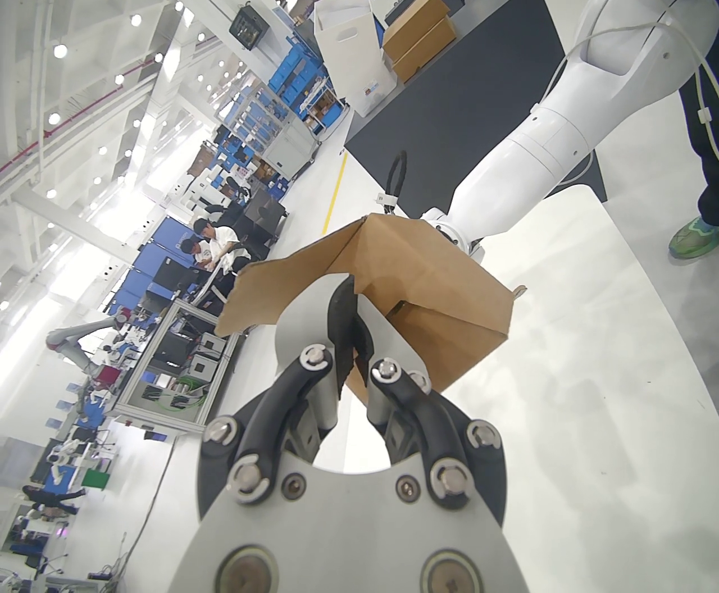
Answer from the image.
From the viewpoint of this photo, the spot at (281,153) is 223.8 in away.
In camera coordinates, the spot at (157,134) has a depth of 248.9 in.
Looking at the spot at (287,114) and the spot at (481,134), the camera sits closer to the spot at (481,134).
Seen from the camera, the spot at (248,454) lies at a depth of 2.6 in.
